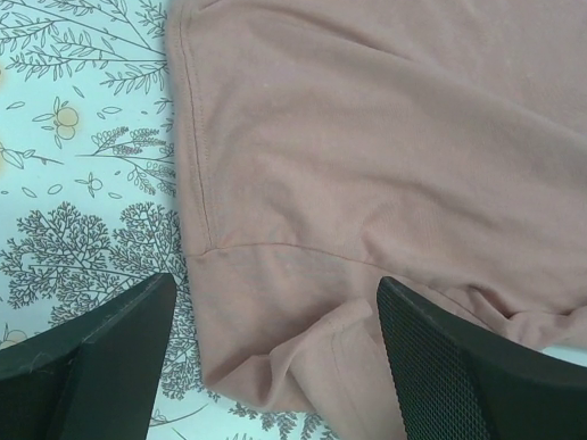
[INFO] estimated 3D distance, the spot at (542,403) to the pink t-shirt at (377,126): 9.0 in
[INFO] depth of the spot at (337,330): 10.1 in
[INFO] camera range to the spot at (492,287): 11.6 in
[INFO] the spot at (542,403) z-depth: 2.2 in
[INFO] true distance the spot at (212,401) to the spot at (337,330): 3.2 in
